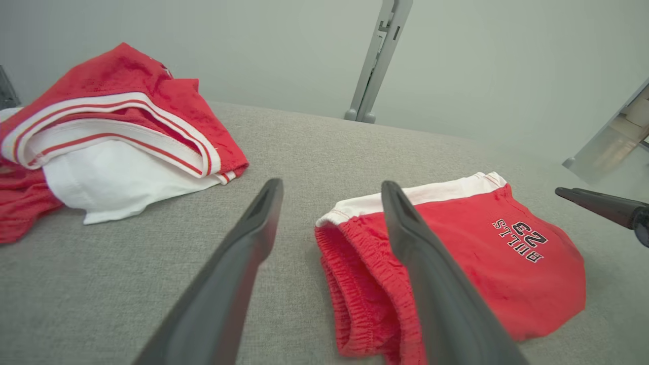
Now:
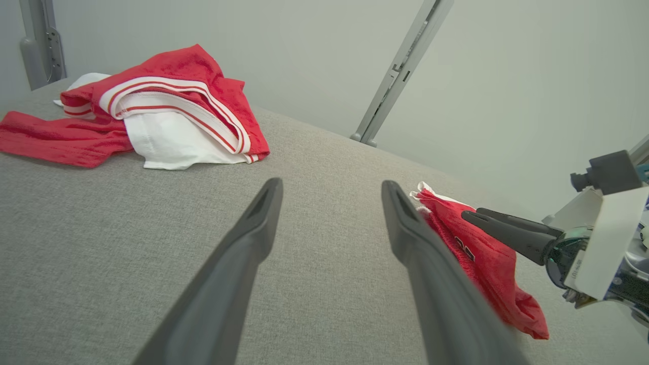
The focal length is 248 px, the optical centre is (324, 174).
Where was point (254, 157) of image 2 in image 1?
[230, 175]
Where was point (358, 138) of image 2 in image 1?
[353, 114]
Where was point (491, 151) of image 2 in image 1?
[500, 101]
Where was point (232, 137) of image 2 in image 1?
[194, 156]
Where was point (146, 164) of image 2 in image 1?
[87, 219]
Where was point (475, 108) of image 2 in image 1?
[479, 56]
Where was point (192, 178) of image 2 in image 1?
[150, 224]
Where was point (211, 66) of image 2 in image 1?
[147, 68]
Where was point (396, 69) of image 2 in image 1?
[384, 27]
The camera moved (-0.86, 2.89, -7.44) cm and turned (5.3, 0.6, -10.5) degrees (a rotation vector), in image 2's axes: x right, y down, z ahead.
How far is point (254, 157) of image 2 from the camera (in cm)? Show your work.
In image 1: (230, 175)
Lens distortion: small
Corrected for the turn = (230, 175) rotated by (-5.3, -0.6, 10.5) degrees = (226, 180)
Shift in x = 226 - 254 = -28 px
Pixels from centre = 226 - 324 = -98 px
Depth = (focal length × move right - pixels from centre × move ahead) / shift = (248 × (-0.86) - (-98) × (-7.44)) / (-28) = (-213.28 - 729.12) / (-28) = -942.4 / (-28) = 33.7 cm
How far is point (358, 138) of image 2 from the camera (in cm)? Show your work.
In image 1: (353, 114)
Lens distortion: small
Corrected for the turn = (353, 114) rotated by (-5.3, -0.6, 10.5) degrees = (358, 144)
Shift in y = 144 - 138 = 6 px, too small to triangulate
Depth by eye ≈ 91.4 cm
